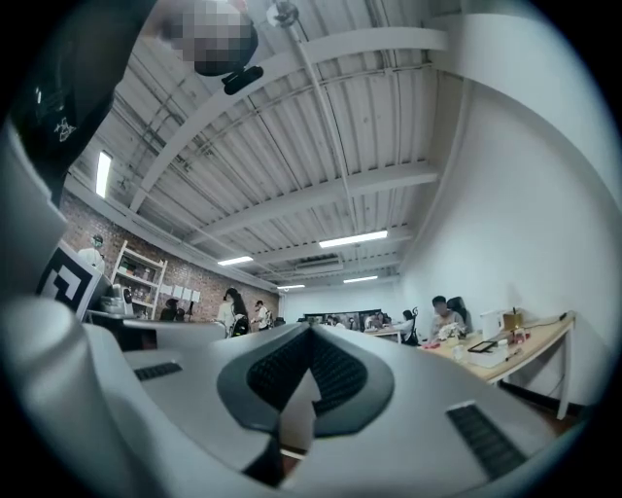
### Distance between point (387, 201) and point (237, 279) please
(in meters) Use a full sentence.
The Euclidean distance from point (387, 201) to point (237, 279) measures 5.05 m.

### Tell me the distance from the viewpoint to point (364, 236). (in meters) Use a full sentence.
Measured from the camera, point (364, 236) is 2.46 m away.

### which is nearer, point (292, 129) or point (387, 201)
Use a full sentence.
In the comparison between point (292, 129) and point (387, 201), the closer to the camera is point (292, 129).

### Where along the depth axis is point (426, 254), counting from the camera in meters? Use a full sentence.
In this image, the depth of point (426, 254) is roughly 2.76 m.

### Depth to point (237, 279), please. (in meters) Use a full sentence.
Point (237, 279) has a depth from the camera of 4.79 m.

### Identify the one closer to the camera: point (202, 160) or point (419, 272). Use a full sentence.
Between point (202, 160) and point (419, 272), the lens is nearest to point (202, 160).

